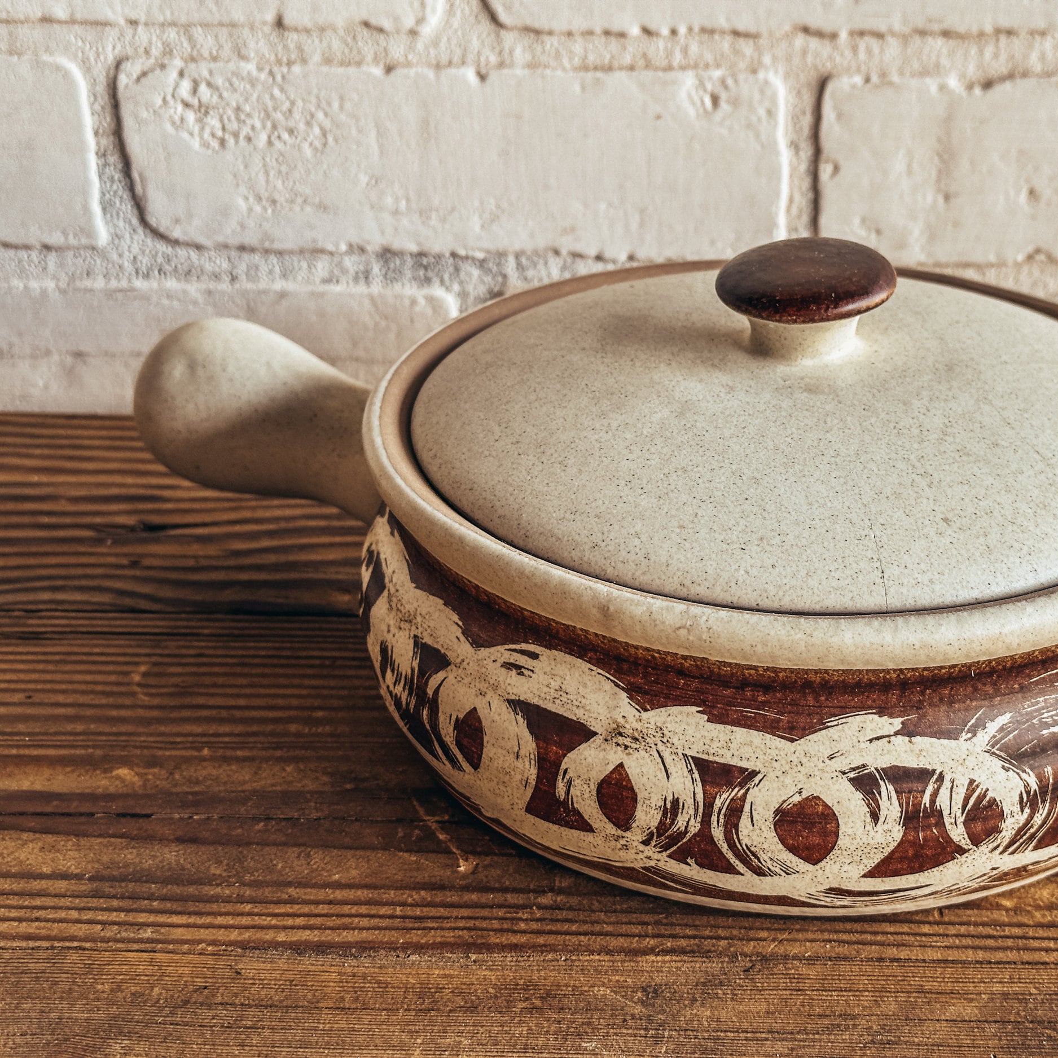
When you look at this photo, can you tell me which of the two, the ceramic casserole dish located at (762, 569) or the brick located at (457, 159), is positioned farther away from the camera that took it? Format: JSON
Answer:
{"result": "brick"}
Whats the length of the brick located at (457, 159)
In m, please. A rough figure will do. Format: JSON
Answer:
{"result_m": 0.23}
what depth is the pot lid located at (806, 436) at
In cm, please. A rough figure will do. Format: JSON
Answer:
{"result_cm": 39}
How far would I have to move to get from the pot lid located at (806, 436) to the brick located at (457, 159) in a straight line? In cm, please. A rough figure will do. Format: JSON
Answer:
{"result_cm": 26}
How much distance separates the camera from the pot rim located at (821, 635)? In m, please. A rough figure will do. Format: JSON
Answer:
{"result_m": 0.35}
